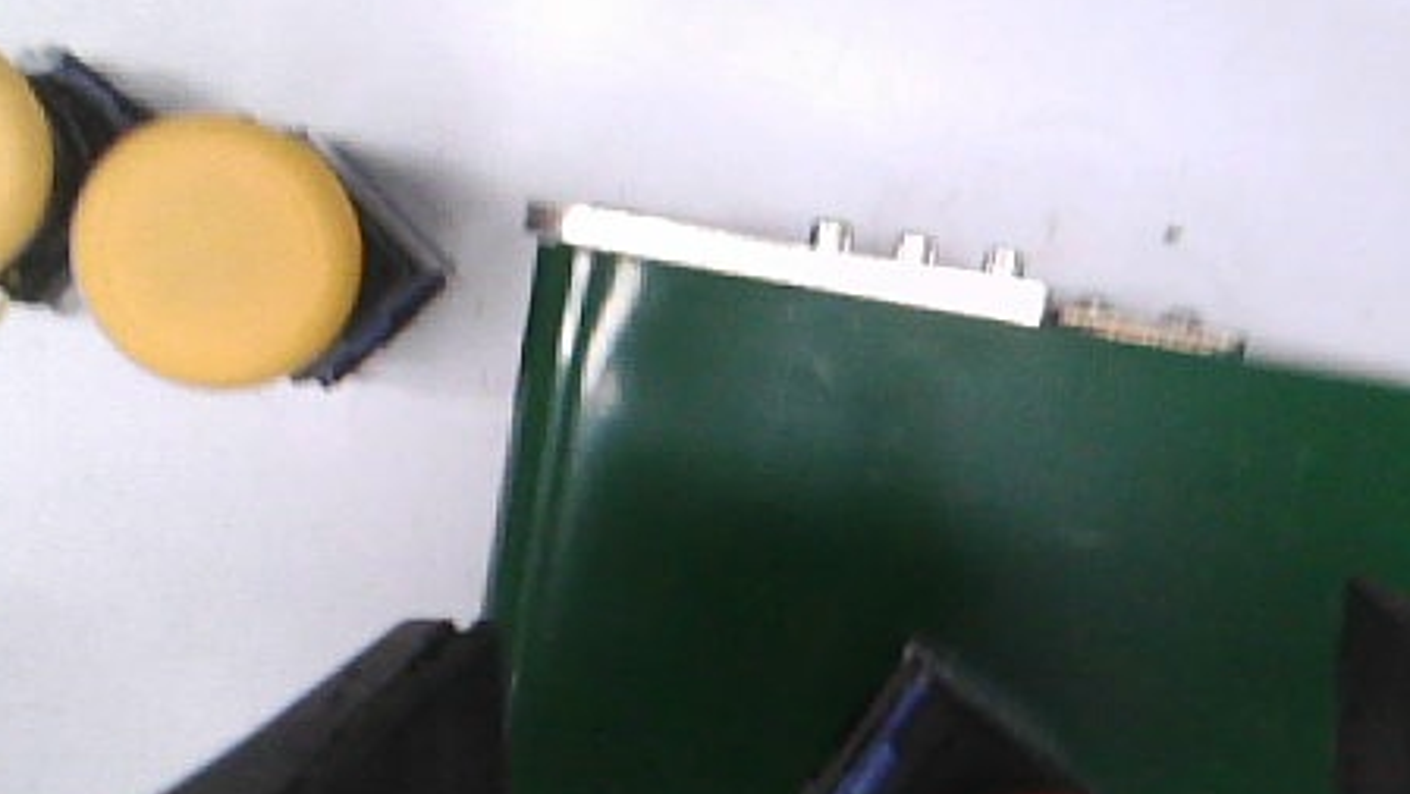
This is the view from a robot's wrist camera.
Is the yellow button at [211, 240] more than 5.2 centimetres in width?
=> no
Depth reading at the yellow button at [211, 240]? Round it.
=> 22 centimetres
